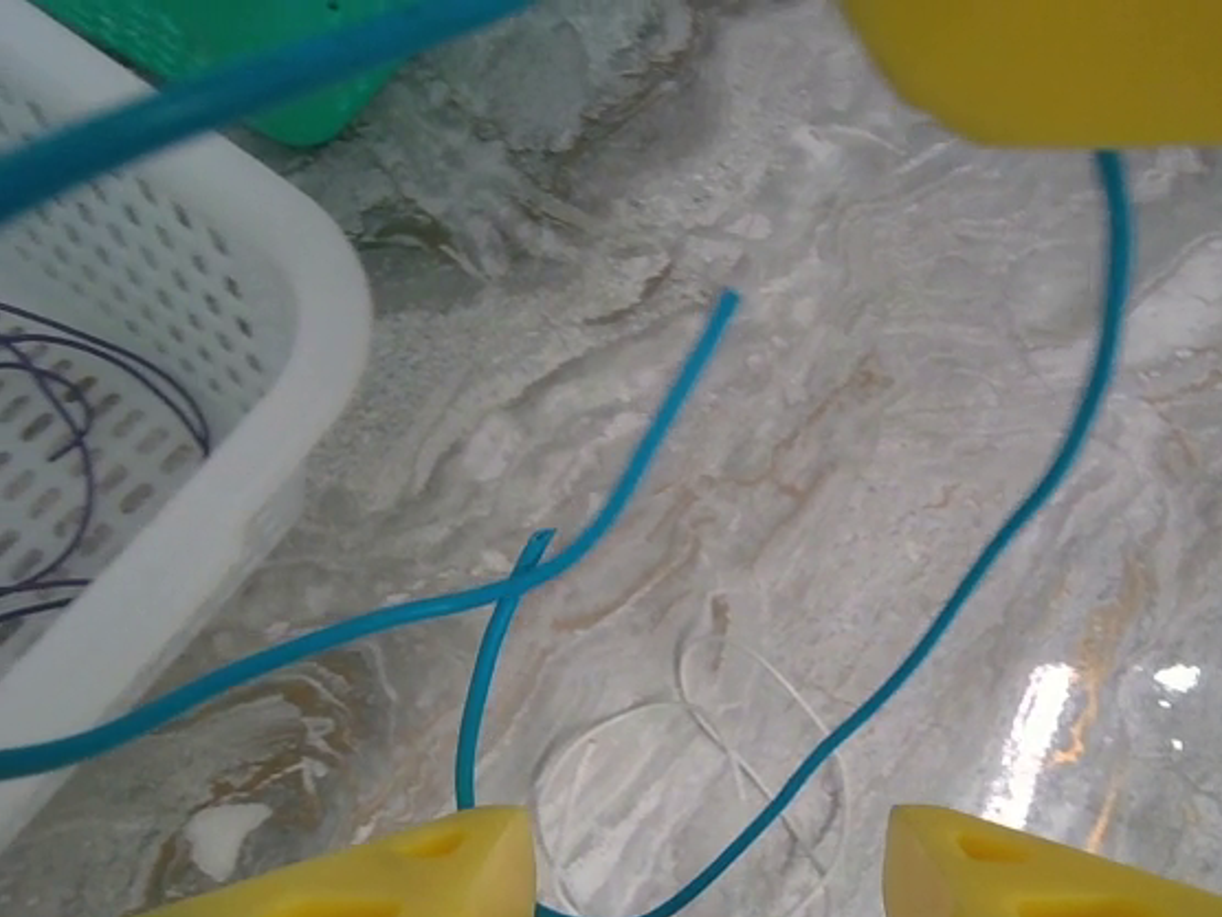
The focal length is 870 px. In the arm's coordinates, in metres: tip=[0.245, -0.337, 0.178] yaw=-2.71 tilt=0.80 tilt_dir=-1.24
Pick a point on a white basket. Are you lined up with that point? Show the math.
White basket: pixel (190, 258)
Spot straight below the gripper: (652, 844)
Error right in the image ≈ -0.113 m
Error up in the image ≈ 0.128 m
Image right, in the arm's axes = (cos(yaw), sin(yaw)) = (cos(-2.71), sin(-2.71)) = (-0.908, -0.418)
Image up, in the arm's axes = (-sin(yaw), cos(yaw)) = (0.418, -0.908)
Move = error right × image right + error up × image up = -0.113 × (-0.908, -0.418) + 0.128 × (0.418, -0.908) = (0.156, -0.069) m
New position = tip + move = (0.245, -0.337) + (0.156, -0.069) = (0.401, -0.406) m
Length of the move = √(0.156² + (-0.069)²) = 0.171 m
Lined up (within 0.02 m)? 0.171 ≥ 0.02, so no
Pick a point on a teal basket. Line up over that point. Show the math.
Teal basket: pixel (165, 38)
Spot straight below the gripper: (652, 844)
Error right in the image ≈ -0.141 m
Error up in the image ≈ 0.212 m
Image right, in the arm's axes = (cos(yaw), sin(yaw)) = (cos(-2.71), sin(-2.71)) = (-0.908, -0.418)
Image up, in the arm's axes = (-sin(yaw), cos(yaw)) = (0.418, -0.908)
Move = error right × image right + error up × image up = -0.141 × (-0.908, -0.418) + 0.212 × (0.418, -0.908) = (0.217, -0.134) m
New position = tip + move = (0.245, -0.337) + (0.217, -0.134) = (0.462, -0.471) m
Length of the move = √(0.217² + (-0.134)²) = 0.255 m
Already lined up (within 0.02 m)? 0.255 ≥ 0.02, so no
